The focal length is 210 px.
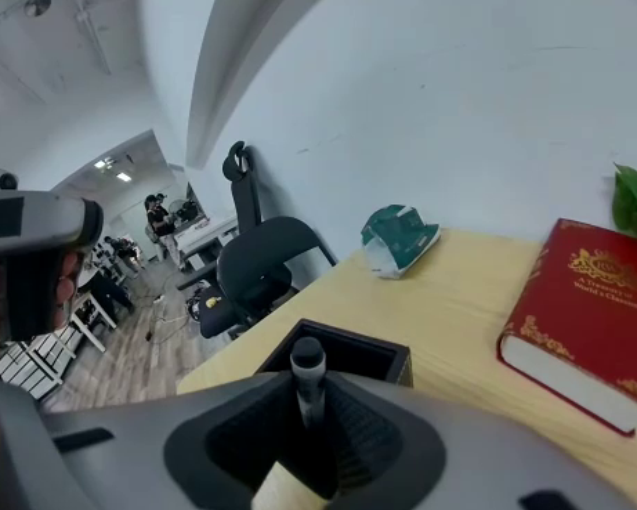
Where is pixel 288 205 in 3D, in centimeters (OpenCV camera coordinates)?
(-15.0, -24.9, 102.4)

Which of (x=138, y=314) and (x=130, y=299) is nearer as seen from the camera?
(x=138, y=314)

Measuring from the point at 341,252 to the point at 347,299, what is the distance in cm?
51.2

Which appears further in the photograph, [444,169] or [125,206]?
[125,206]

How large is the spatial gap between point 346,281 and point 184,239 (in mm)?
1719

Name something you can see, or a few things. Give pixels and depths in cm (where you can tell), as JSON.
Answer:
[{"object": "green packet", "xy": [401, 237], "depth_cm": 34.7}, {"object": "black square pen holder", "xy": [368, 354], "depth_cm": 13.0}, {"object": "marker", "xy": [307, 375], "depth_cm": 10.1}, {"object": "red book", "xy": [592, 319]}]

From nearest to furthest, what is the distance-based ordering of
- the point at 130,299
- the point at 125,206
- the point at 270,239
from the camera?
the point at 270,239 < the point at 130,299 < the point at 125,206

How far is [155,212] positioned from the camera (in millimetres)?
3158

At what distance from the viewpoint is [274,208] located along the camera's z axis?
1180 mm

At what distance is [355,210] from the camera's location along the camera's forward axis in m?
0.66

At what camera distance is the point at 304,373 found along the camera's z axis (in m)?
0.10

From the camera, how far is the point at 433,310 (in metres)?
0.27

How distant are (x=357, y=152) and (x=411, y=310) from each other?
0.43 metres

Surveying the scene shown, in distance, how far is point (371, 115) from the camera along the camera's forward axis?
0.44 m

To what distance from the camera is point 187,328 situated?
175.5 cm

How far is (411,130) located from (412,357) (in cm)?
42.4

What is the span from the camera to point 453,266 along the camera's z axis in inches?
12.67

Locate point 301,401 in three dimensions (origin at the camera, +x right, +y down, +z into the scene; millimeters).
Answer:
(-9, 81, 100)
